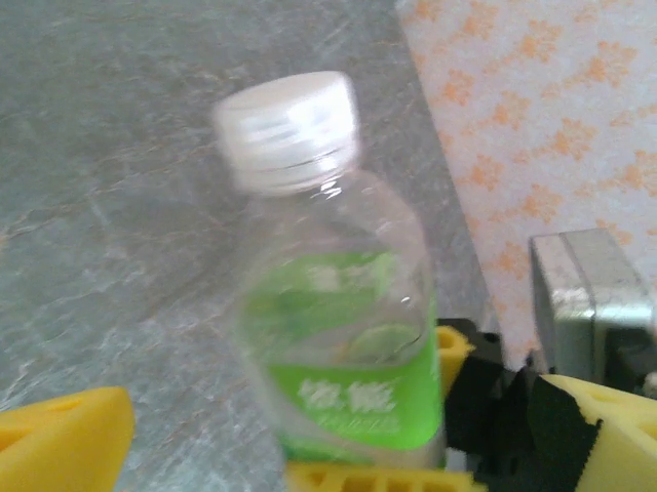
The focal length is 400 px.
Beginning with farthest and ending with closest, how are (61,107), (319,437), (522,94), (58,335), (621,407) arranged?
(522,94) > (61,107) > (58,335) > (319,437) > (621,407)

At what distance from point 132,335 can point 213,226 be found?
0.342 feet

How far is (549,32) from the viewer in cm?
52.1

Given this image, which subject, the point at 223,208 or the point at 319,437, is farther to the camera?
the point at 223,208

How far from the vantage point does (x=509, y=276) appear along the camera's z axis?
1.968ft

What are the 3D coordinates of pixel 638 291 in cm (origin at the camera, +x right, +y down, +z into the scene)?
(8.2, 1.2, 10.4)

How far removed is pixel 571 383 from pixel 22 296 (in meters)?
0.276

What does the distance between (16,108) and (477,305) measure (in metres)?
0.556

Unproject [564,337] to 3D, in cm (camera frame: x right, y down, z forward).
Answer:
(6.5, 2.5, 10.9)

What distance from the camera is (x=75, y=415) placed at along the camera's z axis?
0.244 ft

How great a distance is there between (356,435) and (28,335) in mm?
215

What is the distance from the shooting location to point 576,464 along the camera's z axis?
70 millimetres

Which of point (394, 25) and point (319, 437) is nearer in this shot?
point (319, 437)

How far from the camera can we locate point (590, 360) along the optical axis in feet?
0.347

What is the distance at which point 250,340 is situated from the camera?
4.22 inches

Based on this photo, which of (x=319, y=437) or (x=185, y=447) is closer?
(x=319, y=437)

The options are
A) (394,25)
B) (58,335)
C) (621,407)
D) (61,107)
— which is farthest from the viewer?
(394,25)

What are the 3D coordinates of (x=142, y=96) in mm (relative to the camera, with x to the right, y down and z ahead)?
(-142, -118, 313)

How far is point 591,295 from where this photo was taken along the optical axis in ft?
0.349

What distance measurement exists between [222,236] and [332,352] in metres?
0.248

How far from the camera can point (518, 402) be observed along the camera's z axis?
15.8 centimetres

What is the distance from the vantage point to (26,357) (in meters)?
0.231

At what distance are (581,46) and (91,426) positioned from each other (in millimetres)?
628
